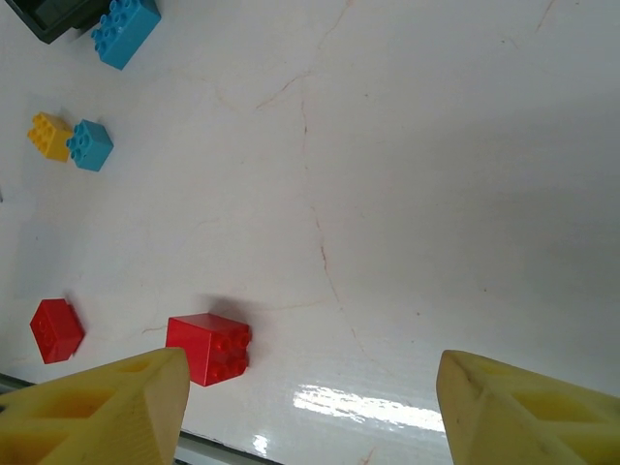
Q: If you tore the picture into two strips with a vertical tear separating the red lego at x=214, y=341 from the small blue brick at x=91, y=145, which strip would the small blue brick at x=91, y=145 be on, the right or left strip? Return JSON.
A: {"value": "left"}
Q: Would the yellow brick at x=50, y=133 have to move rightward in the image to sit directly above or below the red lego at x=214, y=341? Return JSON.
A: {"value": "yes"}
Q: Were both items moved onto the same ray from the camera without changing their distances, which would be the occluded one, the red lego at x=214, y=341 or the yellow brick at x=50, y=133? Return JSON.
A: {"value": "the yellow brick"}
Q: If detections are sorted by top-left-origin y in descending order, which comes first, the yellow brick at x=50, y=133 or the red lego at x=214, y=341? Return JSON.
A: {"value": "the red lego"}
